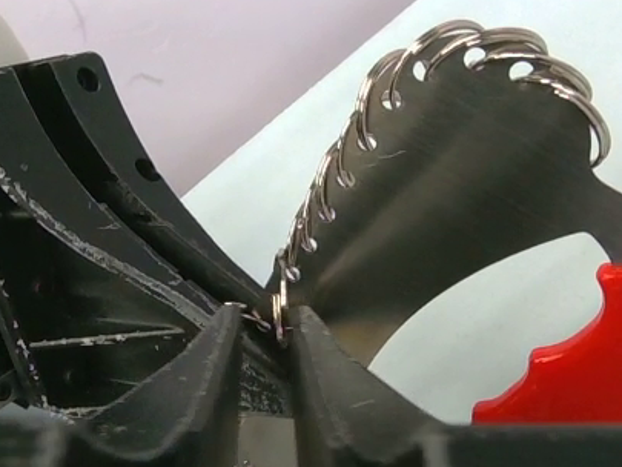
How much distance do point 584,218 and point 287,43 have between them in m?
0.615

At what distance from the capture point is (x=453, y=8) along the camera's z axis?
604 mm

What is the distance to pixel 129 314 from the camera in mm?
163

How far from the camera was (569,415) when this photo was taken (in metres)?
0.143

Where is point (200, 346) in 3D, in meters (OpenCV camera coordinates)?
(-0.021, 0.021, 0.112)

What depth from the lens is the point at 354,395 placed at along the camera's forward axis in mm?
89

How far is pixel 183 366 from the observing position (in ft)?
0.332

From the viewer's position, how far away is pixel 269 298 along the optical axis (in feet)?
0.548

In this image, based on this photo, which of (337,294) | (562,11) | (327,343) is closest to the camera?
(327,343)

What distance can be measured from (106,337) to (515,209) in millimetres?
115

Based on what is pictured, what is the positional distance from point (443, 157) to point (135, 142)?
0.102 meters

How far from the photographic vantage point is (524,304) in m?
0.331

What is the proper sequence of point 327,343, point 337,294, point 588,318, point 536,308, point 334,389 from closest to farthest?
point 334,389, point 327,343, point 337,294, point 588,318, point 536,308

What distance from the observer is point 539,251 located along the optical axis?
350mm

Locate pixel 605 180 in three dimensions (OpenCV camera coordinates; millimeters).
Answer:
(169, -30, 356)

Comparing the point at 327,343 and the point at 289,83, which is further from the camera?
the point at 289,83

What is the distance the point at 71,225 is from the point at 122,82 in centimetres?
55.4

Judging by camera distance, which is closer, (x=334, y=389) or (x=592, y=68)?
(x=334, y=389)

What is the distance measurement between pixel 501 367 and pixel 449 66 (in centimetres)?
23.1

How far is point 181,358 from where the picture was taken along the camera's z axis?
0.105m

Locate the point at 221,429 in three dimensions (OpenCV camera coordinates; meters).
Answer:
(-0.014, 0.031, 0.092)

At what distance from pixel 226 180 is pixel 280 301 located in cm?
50.1

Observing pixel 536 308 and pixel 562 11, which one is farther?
pixel 562 11
